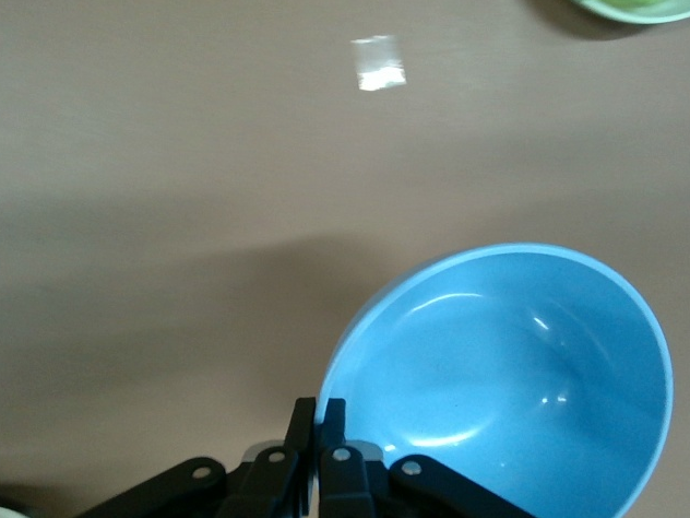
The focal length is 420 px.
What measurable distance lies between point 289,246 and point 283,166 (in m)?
0.052

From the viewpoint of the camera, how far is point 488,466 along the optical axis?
18.0cm

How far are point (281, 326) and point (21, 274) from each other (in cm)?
16.6

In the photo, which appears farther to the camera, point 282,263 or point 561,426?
point 282,263

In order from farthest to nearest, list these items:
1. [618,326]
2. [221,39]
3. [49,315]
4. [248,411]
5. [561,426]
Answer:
[248,411] → [49,315] → [221,39] → [561,426] → [618,326]

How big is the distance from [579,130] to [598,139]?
1.7 cm

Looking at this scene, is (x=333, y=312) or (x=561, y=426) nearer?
(x=561, y=426)

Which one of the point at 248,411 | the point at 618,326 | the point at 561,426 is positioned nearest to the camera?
the point at 618,326

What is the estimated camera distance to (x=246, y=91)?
25.7cm

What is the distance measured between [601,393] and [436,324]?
0.231ft

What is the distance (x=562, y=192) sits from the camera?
0.304 metres

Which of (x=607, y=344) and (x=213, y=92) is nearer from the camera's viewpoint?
(x=607, y=344)

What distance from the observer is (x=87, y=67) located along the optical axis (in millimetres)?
242

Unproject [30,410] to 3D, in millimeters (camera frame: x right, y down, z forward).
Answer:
(-215, 103, 287)

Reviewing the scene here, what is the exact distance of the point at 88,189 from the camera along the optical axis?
0.257 metres

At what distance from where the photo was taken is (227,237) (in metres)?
0.275

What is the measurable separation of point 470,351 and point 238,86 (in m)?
0.200

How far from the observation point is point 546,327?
180mm

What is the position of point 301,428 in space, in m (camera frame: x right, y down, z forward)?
(-0.014, 0.055, 0.136)

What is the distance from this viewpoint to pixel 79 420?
0.294 metres

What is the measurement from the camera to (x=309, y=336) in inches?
11.88

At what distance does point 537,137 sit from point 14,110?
12.83 inches

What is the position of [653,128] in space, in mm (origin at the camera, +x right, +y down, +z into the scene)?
(222, -94, 302)
